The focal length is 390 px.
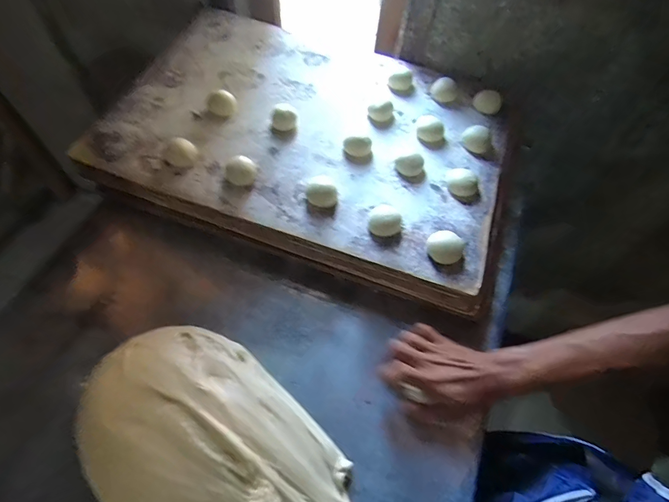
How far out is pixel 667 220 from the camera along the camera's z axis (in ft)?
2.827

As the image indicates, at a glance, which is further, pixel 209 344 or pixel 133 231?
pixel 133 231

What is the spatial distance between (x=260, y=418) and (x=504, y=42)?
68.4cm

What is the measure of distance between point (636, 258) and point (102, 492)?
1152 mm

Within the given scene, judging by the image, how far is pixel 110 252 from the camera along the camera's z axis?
0.608 metres

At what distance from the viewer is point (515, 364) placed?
0.450 metres

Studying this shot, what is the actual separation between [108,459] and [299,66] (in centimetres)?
65.7

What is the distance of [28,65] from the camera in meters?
1.356

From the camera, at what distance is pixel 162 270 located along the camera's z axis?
0.589 meters

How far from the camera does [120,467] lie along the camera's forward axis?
1.303ft

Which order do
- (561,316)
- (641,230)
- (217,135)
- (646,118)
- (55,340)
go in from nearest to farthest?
(55,340)
(217,135)
(646,118)
(641,230)
(561,316)

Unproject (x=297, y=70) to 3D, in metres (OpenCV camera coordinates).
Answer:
(-0.066, -0.326, 0.707)

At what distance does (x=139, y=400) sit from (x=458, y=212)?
1.535 feet

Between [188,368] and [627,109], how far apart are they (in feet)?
2.680

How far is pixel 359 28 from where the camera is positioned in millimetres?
837

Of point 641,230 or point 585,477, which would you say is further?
point 641,230

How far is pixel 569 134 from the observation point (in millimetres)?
767

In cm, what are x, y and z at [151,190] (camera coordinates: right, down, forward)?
(-26.6, -8.8, 56.5)

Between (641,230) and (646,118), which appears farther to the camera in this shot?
(641,230)

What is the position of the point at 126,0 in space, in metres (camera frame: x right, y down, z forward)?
(-0.475, -0.572, 0.892)

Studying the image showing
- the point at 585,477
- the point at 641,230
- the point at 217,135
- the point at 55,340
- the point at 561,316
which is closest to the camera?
the point at 585,477

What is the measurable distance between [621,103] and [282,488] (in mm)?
798

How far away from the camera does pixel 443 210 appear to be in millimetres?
560
